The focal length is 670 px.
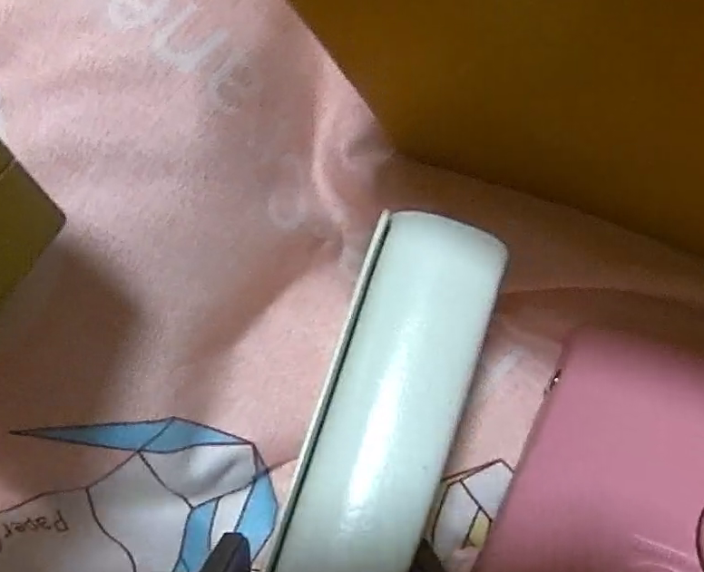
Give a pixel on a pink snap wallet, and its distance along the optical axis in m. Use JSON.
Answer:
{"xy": [657, 454], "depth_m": 0.128}

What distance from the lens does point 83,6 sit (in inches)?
5.59

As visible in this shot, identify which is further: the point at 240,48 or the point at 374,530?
the point at 240,48

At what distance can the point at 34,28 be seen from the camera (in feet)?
0.458

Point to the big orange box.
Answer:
(657, 101)

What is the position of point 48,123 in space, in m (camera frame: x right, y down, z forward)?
(-0.066, -0.038, 0.137)

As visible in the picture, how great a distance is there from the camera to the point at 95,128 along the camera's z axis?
14.0cm

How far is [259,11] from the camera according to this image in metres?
0.152

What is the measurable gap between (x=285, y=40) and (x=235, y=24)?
1.3 cm

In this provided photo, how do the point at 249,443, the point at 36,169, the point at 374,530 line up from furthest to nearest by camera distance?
1. the point at 249,443
2. the point at 36,169
3. the point at 374,530

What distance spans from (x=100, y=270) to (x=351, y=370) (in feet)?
0.195

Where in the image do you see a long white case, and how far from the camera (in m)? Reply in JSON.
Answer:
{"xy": [394, 400], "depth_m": 0.125}

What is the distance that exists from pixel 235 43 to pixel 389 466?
0.328 feet

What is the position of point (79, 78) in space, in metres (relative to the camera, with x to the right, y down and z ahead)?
(-0.060, -0.049, 0.140)

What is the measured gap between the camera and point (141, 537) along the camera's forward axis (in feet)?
0.481

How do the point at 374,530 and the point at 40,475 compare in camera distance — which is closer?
the point at 374,530

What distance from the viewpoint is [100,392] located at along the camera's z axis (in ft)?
0.475

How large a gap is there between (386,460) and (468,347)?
0.027 meters

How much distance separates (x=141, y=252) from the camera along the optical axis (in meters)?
0.144

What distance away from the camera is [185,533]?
0.152 metres
